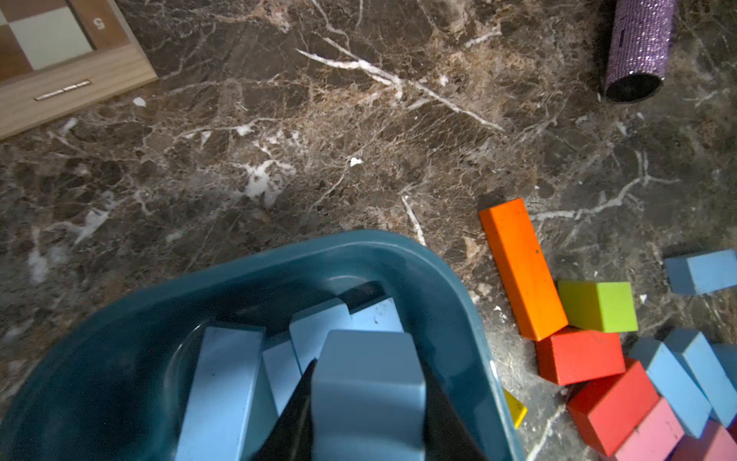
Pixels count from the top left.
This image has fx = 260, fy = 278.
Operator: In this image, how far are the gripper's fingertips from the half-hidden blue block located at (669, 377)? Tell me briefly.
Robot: 25.0 centimetres in a straight line.
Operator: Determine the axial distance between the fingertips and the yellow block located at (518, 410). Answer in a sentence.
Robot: That'd be 2.4 centimetres.
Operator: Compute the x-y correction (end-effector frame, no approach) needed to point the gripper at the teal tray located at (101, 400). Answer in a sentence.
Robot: Correction is 10.1 centimetres to the left and 1.5 centimetres down.
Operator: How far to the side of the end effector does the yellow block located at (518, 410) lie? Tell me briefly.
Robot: Approximately 8.9 centimetres to the right.
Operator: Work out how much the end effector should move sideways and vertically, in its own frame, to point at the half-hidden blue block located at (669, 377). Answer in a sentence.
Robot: The in-plane displacement from the gripper axis to the half-hidden blue block located at (669, 377) amounts to 22.5 centimetres to the right and 9.2 centimetres down.
